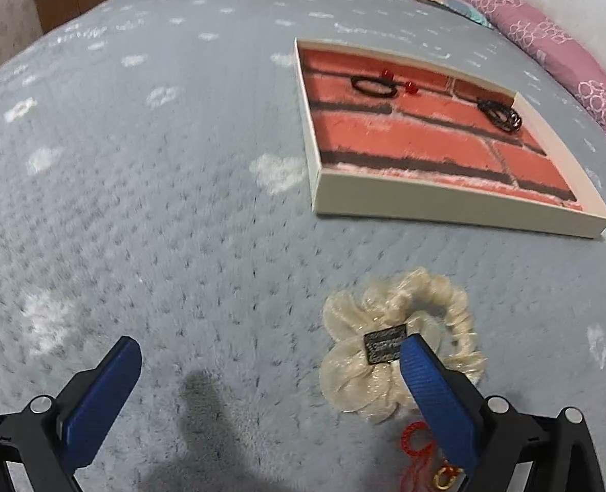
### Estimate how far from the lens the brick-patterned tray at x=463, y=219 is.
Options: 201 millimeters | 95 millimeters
201 millimeters

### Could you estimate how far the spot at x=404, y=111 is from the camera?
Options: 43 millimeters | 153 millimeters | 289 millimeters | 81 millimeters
289 millimeters

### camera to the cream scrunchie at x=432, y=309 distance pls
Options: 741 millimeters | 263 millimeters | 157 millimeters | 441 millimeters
157 millimeters

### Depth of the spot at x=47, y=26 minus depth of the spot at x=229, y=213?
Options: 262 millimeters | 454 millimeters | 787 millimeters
787 millimeters

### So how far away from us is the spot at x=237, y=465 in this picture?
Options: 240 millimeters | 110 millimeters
110 millimeters

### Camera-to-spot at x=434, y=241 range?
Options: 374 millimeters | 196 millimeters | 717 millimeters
196 millimeters

